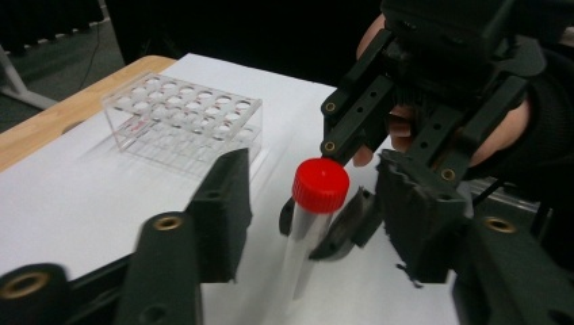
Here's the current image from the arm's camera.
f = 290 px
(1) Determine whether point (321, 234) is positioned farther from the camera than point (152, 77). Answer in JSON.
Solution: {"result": false}
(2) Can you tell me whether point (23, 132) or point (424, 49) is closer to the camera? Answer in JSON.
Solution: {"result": "point (424, 49)"}
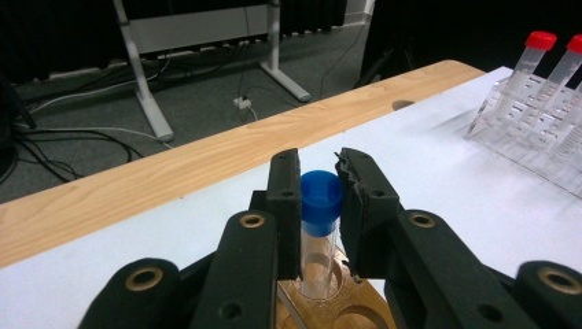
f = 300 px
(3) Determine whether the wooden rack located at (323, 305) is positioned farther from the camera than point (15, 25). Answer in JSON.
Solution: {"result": false}
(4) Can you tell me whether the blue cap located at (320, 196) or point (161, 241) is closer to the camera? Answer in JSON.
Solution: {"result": "blue cap located at (320, 196)"}
